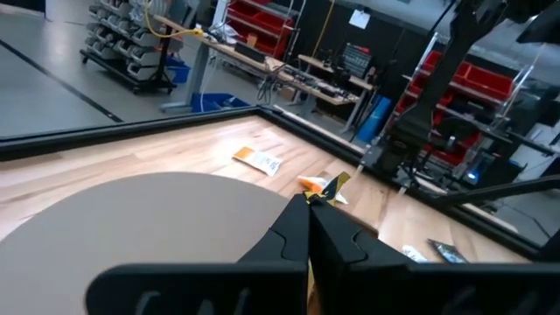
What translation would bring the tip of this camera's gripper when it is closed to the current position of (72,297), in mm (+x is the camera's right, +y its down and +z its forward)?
(-167, 84, 100)

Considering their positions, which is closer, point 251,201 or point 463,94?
point 251,201

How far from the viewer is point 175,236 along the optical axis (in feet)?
0.976

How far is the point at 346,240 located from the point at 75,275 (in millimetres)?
250

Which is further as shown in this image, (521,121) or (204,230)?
(521,121)

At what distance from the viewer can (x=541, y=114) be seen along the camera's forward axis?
340.2 cm

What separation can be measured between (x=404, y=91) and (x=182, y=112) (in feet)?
10.333

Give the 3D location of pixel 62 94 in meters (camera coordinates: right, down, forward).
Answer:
(-1.752, -0.519, 2.234)

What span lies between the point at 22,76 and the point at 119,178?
2.772m

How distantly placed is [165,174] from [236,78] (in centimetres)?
415.4

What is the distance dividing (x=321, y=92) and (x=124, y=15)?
203.8 cm

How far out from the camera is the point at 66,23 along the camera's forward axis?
3.853m

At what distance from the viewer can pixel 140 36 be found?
101.38 inches

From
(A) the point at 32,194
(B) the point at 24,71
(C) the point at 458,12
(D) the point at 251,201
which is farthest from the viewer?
(B) the point at 24,71

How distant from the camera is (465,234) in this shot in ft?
1.912

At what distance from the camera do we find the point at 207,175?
0.421 meters

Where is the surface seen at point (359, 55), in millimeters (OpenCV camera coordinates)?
(1115, -1515, 4094)

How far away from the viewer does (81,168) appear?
0.337 m

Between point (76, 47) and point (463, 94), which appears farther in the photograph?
point (463, 94)

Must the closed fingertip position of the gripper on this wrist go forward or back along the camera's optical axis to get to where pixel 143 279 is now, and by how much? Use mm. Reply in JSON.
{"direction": "back", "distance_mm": 75}

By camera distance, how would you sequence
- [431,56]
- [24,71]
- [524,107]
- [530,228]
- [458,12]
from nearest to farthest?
[458,12], [24,71], [530,228], [524,107], [431,56]

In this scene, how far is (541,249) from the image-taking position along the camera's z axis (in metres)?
0.585

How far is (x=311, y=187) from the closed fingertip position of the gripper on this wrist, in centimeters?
38.8

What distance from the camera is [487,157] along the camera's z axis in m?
3.573

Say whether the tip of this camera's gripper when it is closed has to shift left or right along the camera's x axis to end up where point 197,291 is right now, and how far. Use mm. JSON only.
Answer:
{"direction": "left", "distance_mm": 21}

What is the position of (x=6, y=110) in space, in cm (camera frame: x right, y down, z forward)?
(-176.5, -31.5, 179.6)

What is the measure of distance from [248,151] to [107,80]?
9.620ft
